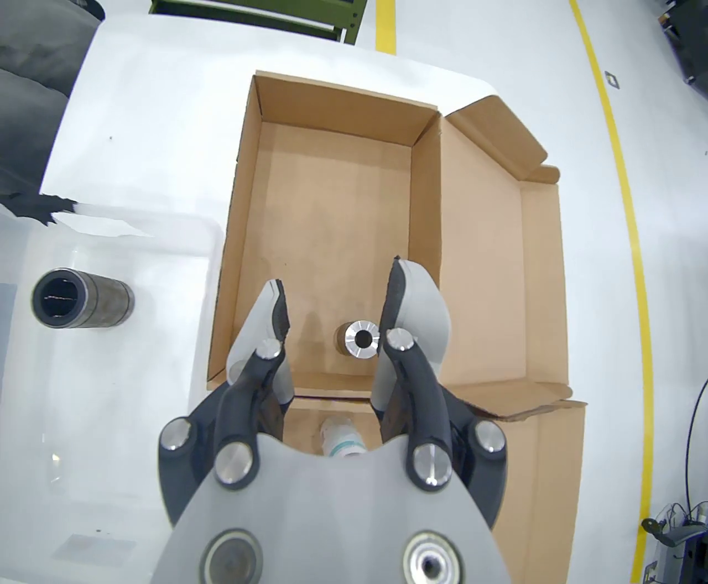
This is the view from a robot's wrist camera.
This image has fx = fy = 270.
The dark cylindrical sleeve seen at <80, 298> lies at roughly 21.1 cm from the camera.
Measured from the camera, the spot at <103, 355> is 26.9 cm away.
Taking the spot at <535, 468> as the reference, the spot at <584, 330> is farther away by 79.2 cm.
